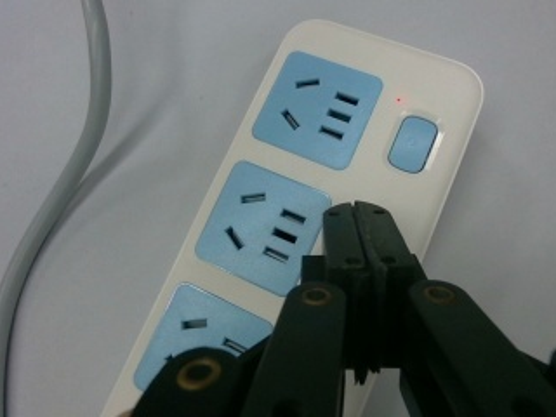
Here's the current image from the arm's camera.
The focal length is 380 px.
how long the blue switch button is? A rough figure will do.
About 17 mm.
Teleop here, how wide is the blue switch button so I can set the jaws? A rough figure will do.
About 11 mm.
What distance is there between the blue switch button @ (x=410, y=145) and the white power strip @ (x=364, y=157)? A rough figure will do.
About 15 mm.
